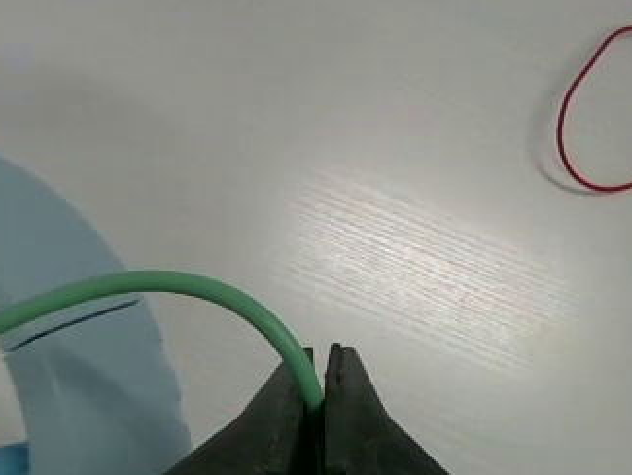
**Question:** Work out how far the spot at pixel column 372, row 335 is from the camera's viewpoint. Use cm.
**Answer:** Around 39.8 centimeters.

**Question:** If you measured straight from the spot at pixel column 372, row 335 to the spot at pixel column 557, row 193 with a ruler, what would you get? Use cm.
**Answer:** Just about 13.6 centimeters.

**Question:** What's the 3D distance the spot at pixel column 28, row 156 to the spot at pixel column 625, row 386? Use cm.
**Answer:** Somewhere around 33.8 centimeters.

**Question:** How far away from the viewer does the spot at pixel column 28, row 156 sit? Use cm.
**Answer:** The camera is 39.6 centimeters from the spot at pixel column 28, row 156.

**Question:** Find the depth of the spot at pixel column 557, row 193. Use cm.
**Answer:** 43.2 centimeters, roughly.

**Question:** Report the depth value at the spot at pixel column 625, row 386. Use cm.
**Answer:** Roughly 41.0 centimeters from the viewpoint.

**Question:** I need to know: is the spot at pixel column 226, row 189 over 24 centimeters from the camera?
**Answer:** yes

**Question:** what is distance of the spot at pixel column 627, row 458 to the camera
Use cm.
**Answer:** Roughly 40.1 centimeters from the viewpoint.

